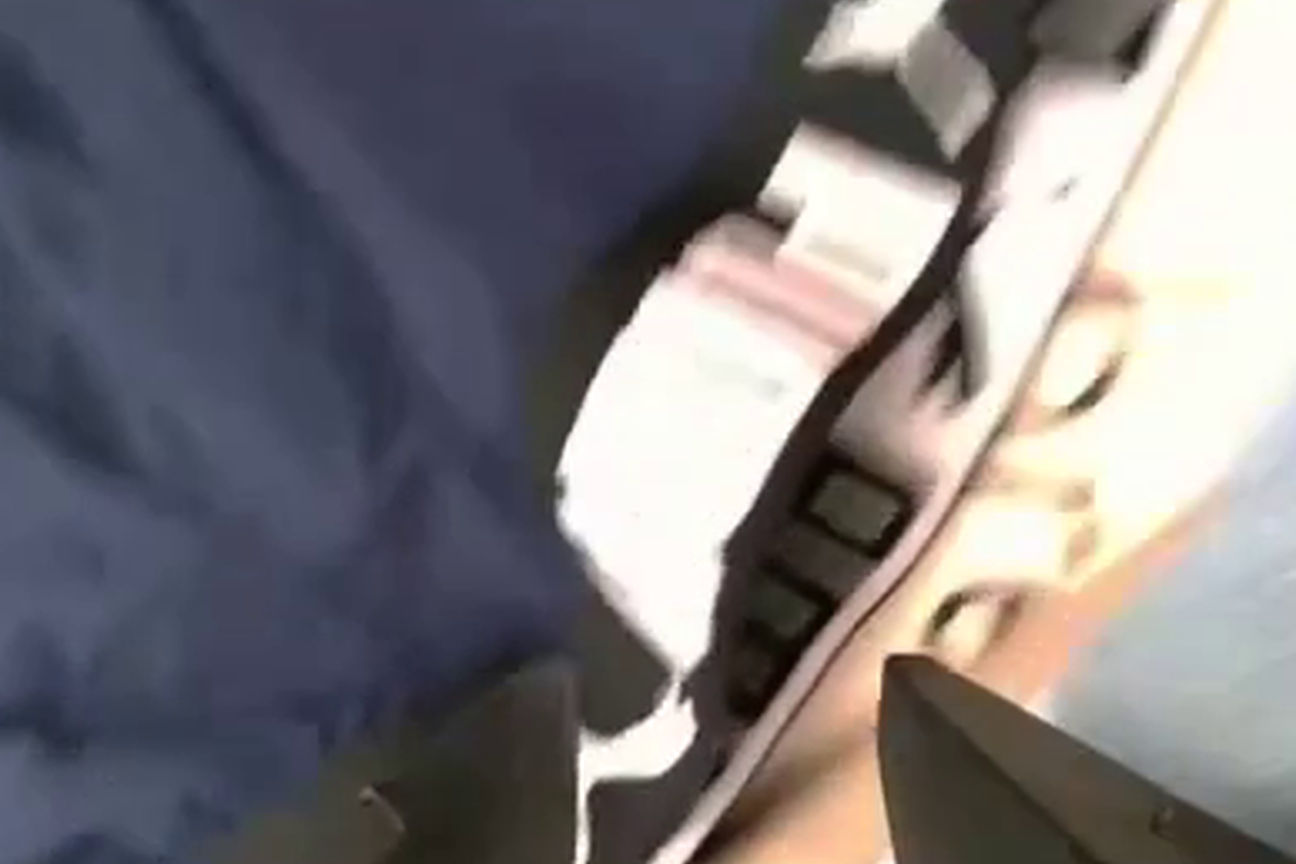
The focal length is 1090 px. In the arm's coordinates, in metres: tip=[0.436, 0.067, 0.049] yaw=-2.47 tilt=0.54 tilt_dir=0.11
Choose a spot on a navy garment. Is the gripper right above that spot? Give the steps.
Navy garment: at (55, 530)
Spot straight below the gripper: (847, 651)
Offset right in the image ≈ -0.151 m
Offset up in the image ≈ 0.010 m
Image right, in the arm's axes = (cos(yaw), sin(yaw)) = (cos(-2.47), sin(-2.47)) = (-0.783, -0.622)
Image up, in the arm's axes = (-sin(yaw), cos(yaw)) = (0.622, -0.783)
Move = offset right · image right + offset up · image up = -0.151 · (-0.783, -0.622) + 0.010 · (0.622, -0.783) = (0.124, 0.086) m
Goal = tip + move = (0.436, 0.067) + (0.124, 0.086) = (0.560, 0.153) m
Distance to move = √(0.124² + 0.086²) = 0.151 m
Lined up (within 0.02 m)? 0.151 ≥ 0.02, so no
